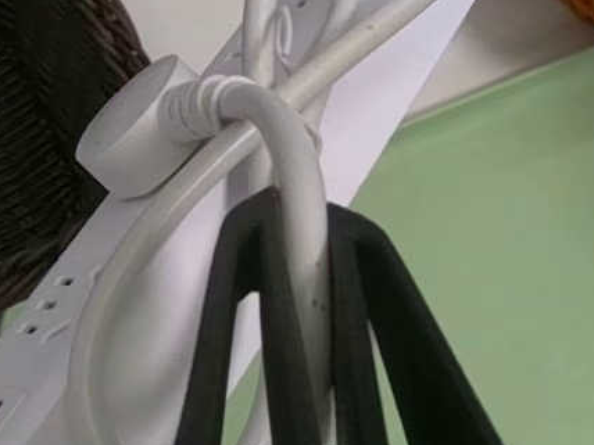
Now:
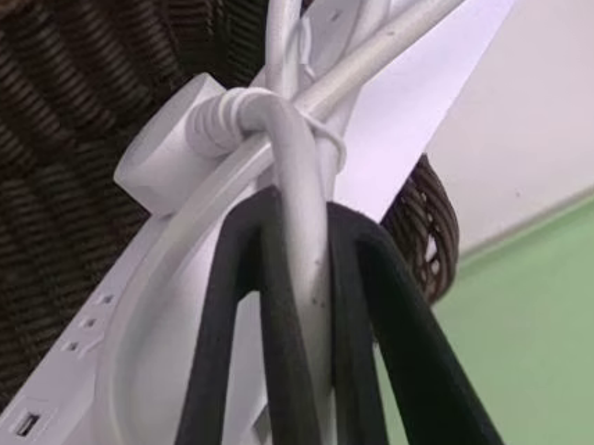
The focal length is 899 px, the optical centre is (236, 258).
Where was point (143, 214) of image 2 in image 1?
out of view
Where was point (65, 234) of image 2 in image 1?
out of view
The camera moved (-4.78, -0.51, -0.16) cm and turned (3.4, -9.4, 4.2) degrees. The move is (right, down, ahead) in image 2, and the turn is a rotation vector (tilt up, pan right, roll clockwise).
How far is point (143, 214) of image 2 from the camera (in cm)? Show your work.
Match in image 1: out of view, so can't triangulate
Depth by eye ≈ 43.3 cm
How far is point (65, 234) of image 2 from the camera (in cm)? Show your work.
Match in image 1: out of view, so can't triangulate
Depth by eye ≈ 43.6 cm
